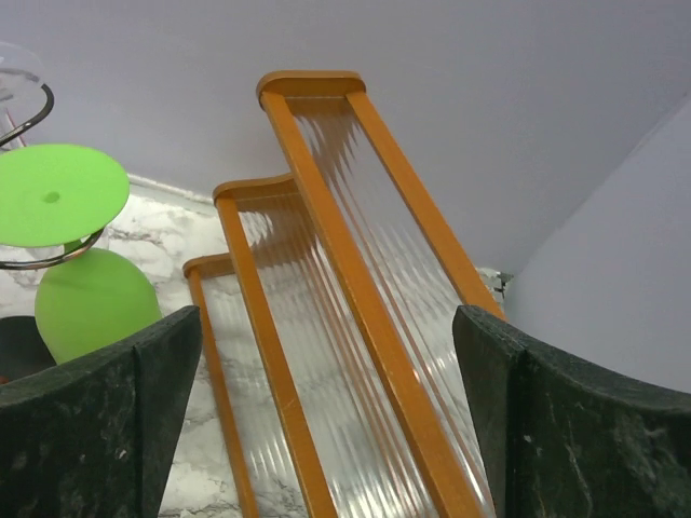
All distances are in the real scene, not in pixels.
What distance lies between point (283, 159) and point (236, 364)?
0.291 metres

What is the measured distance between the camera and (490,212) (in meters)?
0.638

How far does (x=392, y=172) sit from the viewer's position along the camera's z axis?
0.363 m

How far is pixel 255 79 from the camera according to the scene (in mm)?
521

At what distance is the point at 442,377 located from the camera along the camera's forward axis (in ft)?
0.901

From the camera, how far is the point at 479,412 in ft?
0.407

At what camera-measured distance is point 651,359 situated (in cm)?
43.0

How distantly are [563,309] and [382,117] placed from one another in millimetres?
365

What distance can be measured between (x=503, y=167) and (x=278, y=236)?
0.318 meters

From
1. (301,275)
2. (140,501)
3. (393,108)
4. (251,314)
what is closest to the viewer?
(140,501)

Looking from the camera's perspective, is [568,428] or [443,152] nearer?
[568,428]

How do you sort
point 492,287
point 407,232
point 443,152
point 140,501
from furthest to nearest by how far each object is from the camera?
point 492,287 > point 443,152 > point 407,232 > point 140,501

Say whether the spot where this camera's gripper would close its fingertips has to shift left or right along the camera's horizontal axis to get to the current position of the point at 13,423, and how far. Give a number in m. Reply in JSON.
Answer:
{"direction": "left", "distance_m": 0.043}

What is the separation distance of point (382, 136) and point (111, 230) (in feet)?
1.414

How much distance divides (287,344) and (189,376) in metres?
0.434

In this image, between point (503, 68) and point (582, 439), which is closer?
point (582, 439)

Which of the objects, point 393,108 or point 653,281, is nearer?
point 653,281

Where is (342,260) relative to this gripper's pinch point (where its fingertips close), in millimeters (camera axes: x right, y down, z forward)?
(4, -19, 145)

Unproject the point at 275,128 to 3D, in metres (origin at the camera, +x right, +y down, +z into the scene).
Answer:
(-0.062, -0.113, 0.365)

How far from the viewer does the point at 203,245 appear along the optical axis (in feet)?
2.046

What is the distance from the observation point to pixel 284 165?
622 mm

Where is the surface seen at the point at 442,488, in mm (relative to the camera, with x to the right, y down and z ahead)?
(49, 118, 220)

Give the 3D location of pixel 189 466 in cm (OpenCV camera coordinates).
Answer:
(-17.0, 22.2, 45.4)

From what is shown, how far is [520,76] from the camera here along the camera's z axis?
474mm

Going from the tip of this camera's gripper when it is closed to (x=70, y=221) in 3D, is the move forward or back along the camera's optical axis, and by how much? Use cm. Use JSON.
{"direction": "forward", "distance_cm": 6.1}

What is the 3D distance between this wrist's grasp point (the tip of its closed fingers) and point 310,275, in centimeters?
47.5

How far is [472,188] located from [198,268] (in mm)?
397
